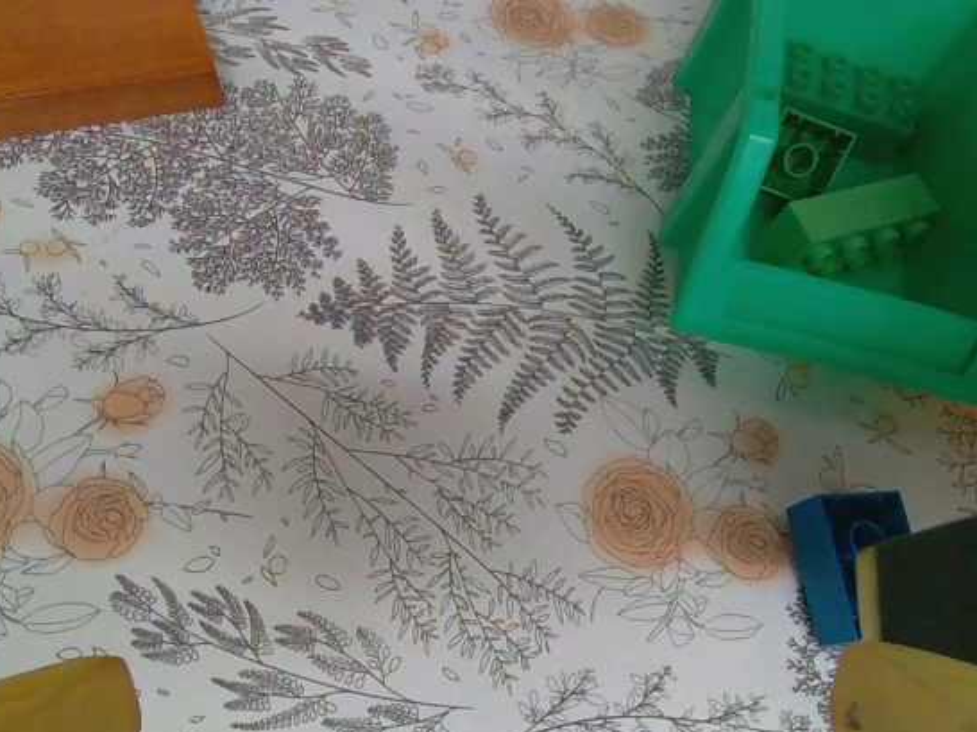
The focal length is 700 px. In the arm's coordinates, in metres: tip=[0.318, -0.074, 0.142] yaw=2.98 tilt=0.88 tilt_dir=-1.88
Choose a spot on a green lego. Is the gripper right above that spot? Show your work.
Green lego: at (850, 228)
Going straight down, the gripper lands at: (404, 713)
Gap right in the image ≈ 0.159 m
Gap up in the image ≈ 0.168 m
Image right, in the arm's axes = (cos(yaw), sin(yaw)) = (cos(2.98), sin(2.98)) = (-0.987, 0.161)
Image up, in the arm's axes = (-sin(yaw), cos(yaw)) = (-0.161, -0.987)
Move = gap right × image right + gap up × image up = 0.159 × (-0.987, 0.161) + 0.168 × (-0.161, -0.987) = (-0.184, -0.140) m
Target = tip + move = (0.318, -0.074) + (-0.184, -0.140) = (0.134, -0.214) m
Distance to move = √((-0.184)² + (-0.140)²) = 0.231 m
Lined up (within 0.02 m)? 0.231 ≥ 0.02, so no
